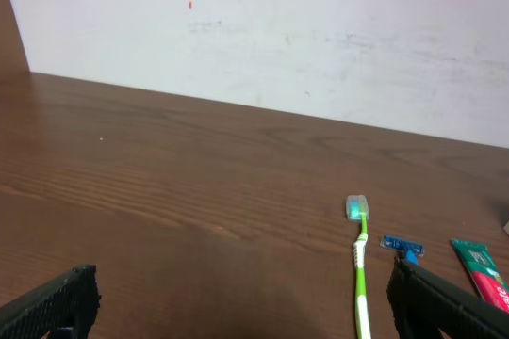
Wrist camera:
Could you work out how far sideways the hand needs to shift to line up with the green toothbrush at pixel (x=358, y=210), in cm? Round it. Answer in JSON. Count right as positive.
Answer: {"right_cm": 14}
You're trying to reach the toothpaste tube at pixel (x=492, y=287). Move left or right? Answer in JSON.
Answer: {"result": "right"}
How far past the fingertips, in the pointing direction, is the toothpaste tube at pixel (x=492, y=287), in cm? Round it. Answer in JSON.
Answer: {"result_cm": 13}
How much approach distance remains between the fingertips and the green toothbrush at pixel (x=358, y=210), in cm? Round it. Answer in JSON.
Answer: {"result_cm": 23}
